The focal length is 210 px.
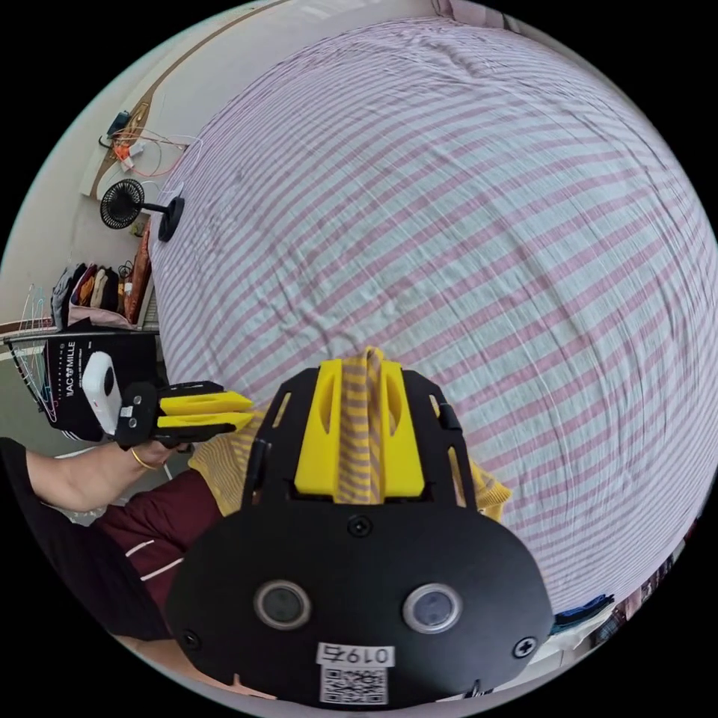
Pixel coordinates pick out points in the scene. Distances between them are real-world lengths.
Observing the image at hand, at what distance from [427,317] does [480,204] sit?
17.4 cm

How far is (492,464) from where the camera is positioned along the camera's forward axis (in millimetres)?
220

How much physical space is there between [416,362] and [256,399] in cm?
31.5

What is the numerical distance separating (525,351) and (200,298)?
27.22 inches

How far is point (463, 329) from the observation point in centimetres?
23.4

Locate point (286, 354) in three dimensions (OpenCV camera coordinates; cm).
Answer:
(-13.0, -1.9, 34.2)

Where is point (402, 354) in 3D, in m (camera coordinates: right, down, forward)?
(0.051, -0.015, 0.266)

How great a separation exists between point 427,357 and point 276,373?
0.258 meters

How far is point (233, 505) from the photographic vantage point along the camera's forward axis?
482 millimetres

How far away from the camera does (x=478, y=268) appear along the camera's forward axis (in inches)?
8.48

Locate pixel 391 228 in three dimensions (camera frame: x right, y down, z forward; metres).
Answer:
(0.039, -0.189, 0.251)

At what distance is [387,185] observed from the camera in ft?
0.791

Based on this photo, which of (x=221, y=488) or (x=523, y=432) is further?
(x=221, y=488)

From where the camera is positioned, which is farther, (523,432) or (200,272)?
(200,272)

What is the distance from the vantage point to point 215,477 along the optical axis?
498 millimetres

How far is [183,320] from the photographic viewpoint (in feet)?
1.628

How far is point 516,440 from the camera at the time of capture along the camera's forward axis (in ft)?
0.690

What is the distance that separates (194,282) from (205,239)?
0.416 feet

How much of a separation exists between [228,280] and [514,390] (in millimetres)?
557

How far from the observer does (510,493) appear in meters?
0.182

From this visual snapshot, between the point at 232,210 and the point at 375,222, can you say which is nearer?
the point at 375,222

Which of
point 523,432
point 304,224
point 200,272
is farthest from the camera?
point 200,272

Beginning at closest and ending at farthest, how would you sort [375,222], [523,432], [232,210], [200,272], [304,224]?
[523,432] < [375,222] < [304,224] < [232,210] < [200,272]
